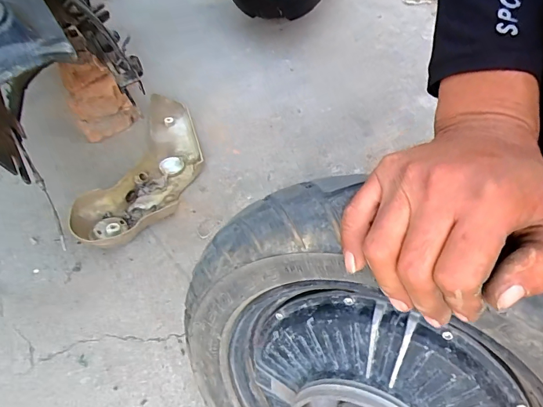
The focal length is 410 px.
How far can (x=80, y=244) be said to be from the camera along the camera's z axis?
65.7 cm

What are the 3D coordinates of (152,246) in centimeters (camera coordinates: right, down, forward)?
(-19.5, 7.1, 66.8)

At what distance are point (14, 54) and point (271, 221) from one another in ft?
0.75

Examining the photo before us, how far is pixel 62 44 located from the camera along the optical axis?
1.051 feet

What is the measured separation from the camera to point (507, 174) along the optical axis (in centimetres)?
20.2

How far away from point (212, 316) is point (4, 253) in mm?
495

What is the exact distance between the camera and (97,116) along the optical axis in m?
0.78

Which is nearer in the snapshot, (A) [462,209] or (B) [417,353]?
(A) [462,209]

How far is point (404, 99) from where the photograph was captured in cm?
93.4

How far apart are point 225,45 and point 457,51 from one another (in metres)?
0.87

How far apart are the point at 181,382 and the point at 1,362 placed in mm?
250

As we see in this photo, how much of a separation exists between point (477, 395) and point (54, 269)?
0.61 metres

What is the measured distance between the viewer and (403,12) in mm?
1223

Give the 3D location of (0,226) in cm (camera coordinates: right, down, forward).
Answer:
(-45.3, 3.9, 68.1)

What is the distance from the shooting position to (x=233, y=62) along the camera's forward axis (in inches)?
39.81

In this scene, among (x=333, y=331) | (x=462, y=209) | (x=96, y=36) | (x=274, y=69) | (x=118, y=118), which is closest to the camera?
(x=462, y=209)

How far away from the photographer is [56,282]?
2.066ft

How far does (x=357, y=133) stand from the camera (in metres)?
0.85

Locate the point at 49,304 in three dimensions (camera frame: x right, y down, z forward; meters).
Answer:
(-0.326, 0.149, 0.599)

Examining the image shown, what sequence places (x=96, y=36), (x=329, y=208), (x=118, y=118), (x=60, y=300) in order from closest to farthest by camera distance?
(x=329, y=208), (x=96, y=36), (x=60, y=300), (x=118, y=118)

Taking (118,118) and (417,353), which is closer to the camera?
(417,353)

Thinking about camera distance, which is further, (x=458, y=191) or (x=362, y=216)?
(x=362, y=216)

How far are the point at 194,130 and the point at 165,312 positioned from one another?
0.36 metres
